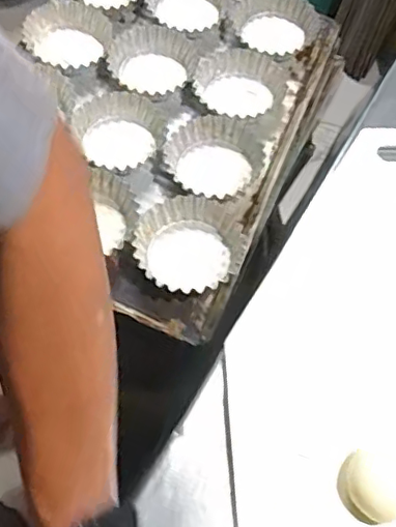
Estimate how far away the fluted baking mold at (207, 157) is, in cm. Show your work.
Endpoints: (162, 156), (263, 156)
True size ≈ 10.4 cm
Apparent size = 263 - 162 = 101 px
Focal length ≈ 590 px
Depth = focal length · true size / apparent size = 590 · 10.4 / 101 = 60.8 cm
